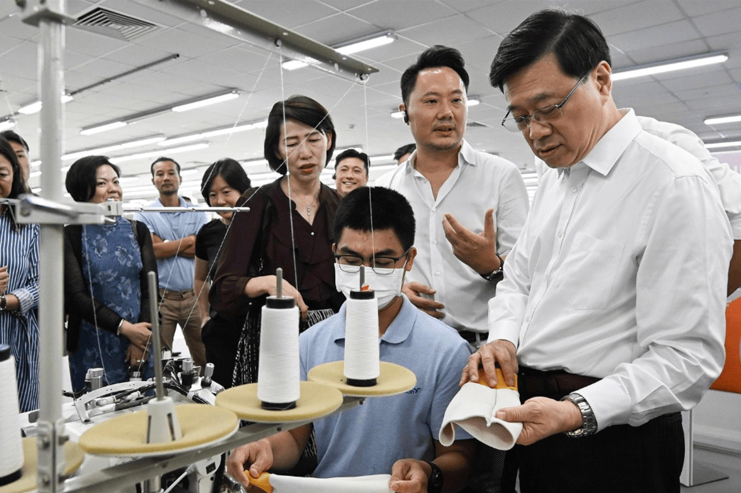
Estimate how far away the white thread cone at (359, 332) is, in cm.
106.0
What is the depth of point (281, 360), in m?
0.92
